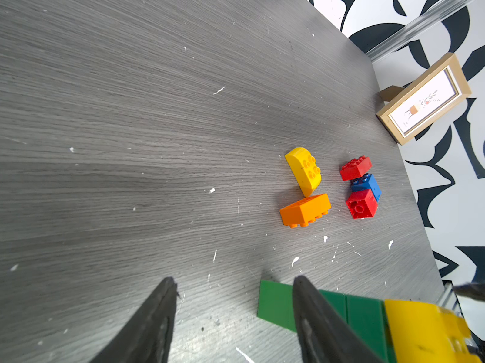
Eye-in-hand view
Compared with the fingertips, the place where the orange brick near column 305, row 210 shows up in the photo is higher.
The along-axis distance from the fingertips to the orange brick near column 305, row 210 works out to 4.9 in.
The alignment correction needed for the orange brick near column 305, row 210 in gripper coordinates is 3.3 in right and 1.9 in down.
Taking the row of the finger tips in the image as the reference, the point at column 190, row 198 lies above it.
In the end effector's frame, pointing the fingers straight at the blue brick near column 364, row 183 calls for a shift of 9.3 in right and 3.5 in down.
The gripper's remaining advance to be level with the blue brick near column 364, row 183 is 9.9 in.
